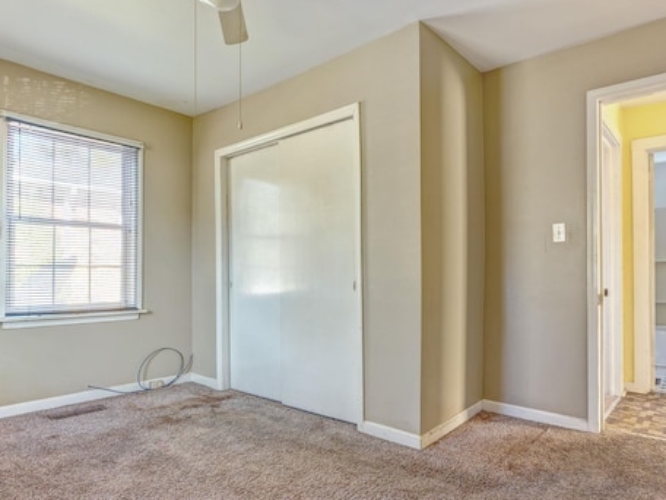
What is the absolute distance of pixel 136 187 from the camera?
4129 millimetres

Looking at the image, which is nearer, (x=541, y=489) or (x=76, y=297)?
(x=541, y=489)

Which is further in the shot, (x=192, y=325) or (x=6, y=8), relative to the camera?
(x=192, y=325)

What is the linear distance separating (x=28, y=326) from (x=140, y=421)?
1.16 metres

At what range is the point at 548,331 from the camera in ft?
9.23

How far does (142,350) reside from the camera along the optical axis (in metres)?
4.05

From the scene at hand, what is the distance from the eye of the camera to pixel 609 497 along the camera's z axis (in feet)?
5.91

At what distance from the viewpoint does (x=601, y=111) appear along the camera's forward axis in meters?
2.69

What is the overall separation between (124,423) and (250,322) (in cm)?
119

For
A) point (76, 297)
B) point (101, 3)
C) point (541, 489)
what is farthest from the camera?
point (76, 297)

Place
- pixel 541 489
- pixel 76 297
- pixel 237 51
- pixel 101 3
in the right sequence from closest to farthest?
pixel 541 489 → pixel 101 3 → pixel 237 51 → pixel 76 297

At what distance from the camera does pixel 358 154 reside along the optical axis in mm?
2891

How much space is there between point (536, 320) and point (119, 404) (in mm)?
3266

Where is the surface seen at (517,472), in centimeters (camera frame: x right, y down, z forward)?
(94, 114, 209)

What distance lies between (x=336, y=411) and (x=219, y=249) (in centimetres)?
189

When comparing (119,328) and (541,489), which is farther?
(119,328)

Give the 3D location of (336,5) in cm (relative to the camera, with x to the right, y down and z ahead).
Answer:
(3, -136, 251)

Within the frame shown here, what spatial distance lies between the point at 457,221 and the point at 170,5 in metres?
2.12

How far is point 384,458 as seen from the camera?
2.36 meters

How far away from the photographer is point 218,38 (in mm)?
2994

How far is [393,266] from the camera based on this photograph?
268 cm

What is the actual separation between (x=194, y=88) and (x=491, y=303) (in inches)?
116

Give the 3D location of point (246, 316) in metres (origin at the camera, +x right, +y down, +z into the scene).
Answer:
(-0.75, 0.59, 3.93)
